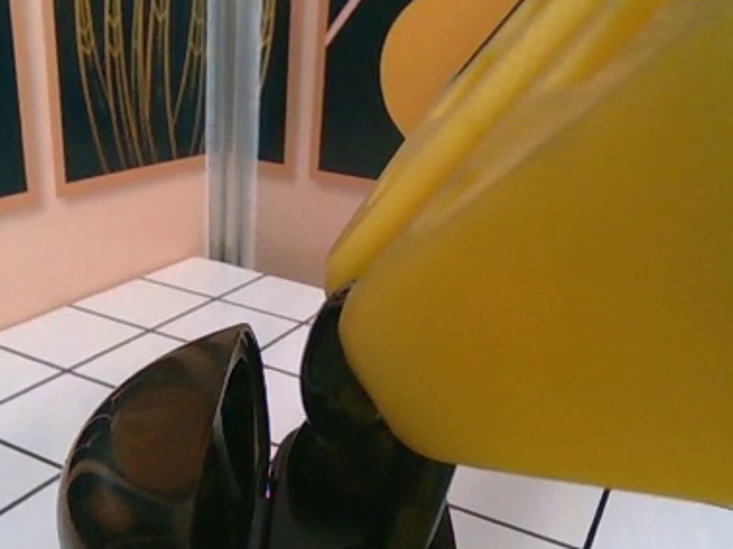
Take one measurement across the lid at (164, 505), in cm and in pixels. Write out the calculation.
Actual span ≈ 2.0 cm
Edge pixels: (61, 496), (261, 515)
Span in pixels = √((261 − 61)² + (515 − 496)²) = 201 px
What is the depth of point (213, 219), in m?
0.883
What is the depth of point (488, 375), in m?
0.055
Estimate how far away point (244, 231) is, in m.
0.890
